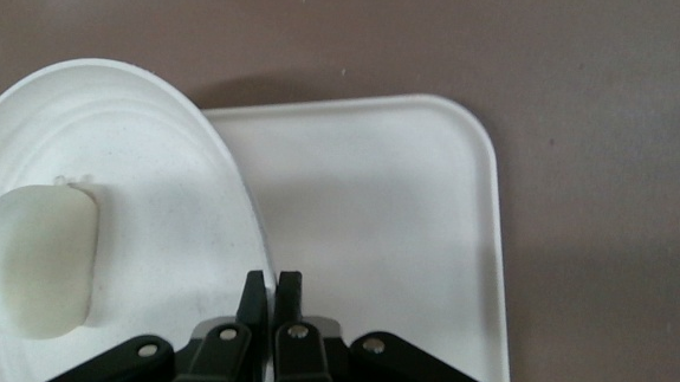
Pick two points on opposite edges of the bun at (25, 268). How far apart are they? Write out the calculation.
True size: about 6.0 cm
Opposite edges: (18, 337), (35, 184)
Size in the image = sqrt((35 - 18)^2 + (337 - 184)^2) = 154 px
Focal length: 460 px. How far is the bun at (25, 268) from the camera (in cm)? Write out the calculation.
Distance from the camera = focal length * true size / size in the image = 460 * 6.0 / 154 = 17.9 cm
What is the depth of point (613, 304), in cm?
20.0
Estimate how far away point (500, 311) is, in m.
0.208
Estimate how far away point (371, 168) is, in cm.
23.0
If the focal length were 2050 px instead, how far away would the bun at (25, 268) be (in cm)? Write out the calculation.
Distance from the camera = focal length * true size / size in the image = 2050 * 6.0 / 154 = 79.9 cm
